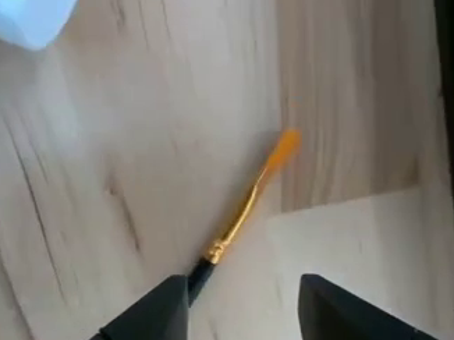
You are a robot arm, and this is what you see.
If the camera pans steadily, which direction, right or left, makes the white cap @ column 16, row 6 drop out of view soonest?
right
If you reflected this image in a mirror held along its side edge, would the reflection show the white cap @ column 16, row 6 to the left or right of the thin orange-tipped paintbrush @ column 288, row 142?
right
